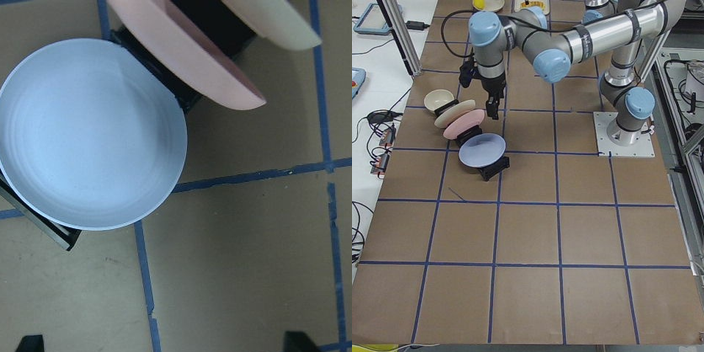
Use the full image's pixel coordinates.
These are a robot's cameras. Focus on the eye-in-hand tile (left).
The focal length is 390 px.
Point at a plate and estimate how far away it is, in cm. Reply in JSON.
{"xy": [90, 133], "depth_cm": 44.4}
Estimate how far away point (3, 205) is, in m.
0.469
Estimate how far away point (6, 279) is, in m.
0.482
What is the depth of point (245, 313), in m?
0.502
